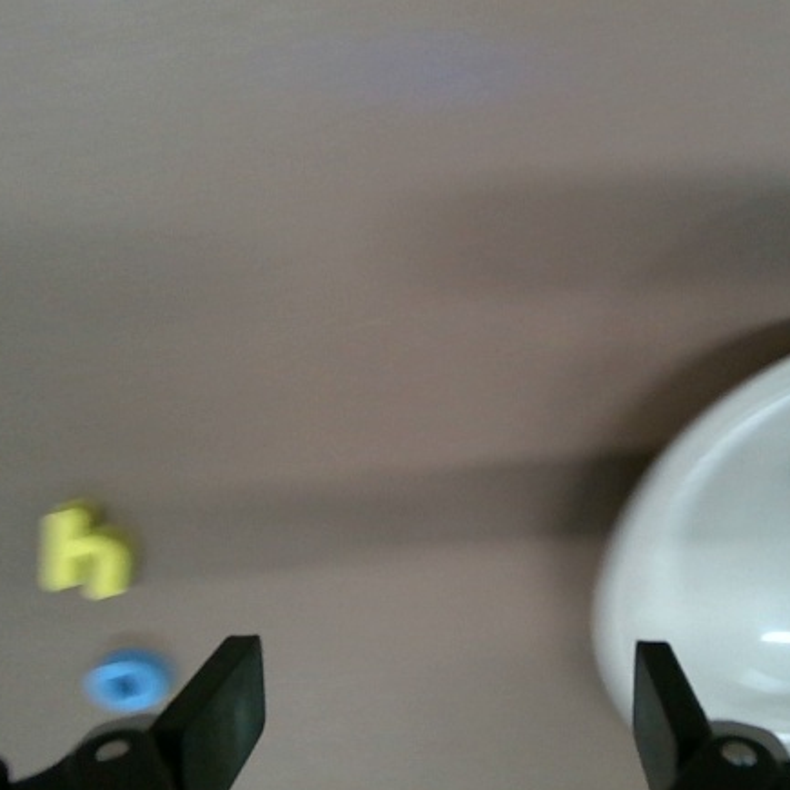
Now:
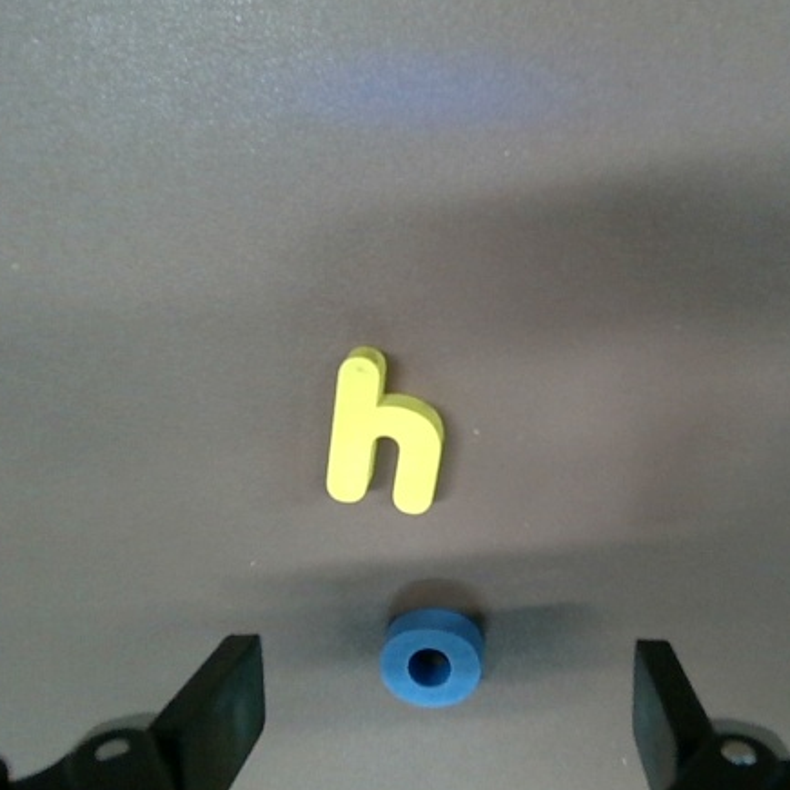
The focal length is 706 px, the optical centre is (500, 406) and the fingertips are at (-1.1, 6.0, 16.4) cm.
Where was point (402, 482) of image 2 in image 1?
[100, 579]
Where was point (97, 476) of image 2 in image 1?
out of view
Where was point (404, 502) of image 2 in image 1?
[99, 591]
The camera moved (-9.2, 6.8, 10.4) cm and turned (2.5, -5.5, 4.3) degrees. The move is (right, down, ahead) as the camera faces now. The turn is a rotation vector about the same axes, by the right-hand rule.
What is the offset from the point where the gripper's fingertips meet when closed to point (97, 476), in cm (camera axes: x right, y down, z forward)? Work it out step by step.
In image 1: out of view, so can't triangulate
Estimated depth ≈ 16.0 cm
Right of the camera = (x - centre x) × depth / focal length = (97 - 500) × 16.0 / 706 = -9.1 cm
Down from the camera = (y - centre y) × depth / focal length = (476 - 406) × 16.0 / 706 = 1.6 cm
From the fingertips = (right, down, depth) - fingertips = (-9.1, 1.6, 16.0) - (-1.1, 6.0, 16.4) = (-8.0, -4.4, -0.4) cm
Between the fingers? no
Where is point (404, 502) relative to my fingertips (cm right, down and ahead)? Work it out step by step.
In image 1: (99, 591)
Lens distortion: small
Corrected for the turn = (99, 591) rotated by (-2.5, 5.5, -4.3) degrees = (195, 641)
Shift in x = 195 - 404 = -209 px
Pixels from centre = 195 - 500 = -305 px
Depth = (focal length × move right - pixels from centre × move ahead) / shift = (706 × (-9.2) - (-305) × 10.4) / (-209) = (-6495.2 - (-3172)) / (-209) = -3323.2 / (-209) = 15.9 cm
Right of the camera = (x - centre x) × depth / focal length = (404 - 500) × 15.9 / 706 = -2.2 cm
Down from the camera = (y - centre y) × depth / focal length = (502 - 406) × 15.9 / 706 = 2.2 cm
From the fingertips = (right, down, depth) - fingertips = (-2.2, 2.2, 15.9) - (-1.1, 6.0, 16.4) = (-1.1, -3.8, -0.5) cm
Between the fingers? no
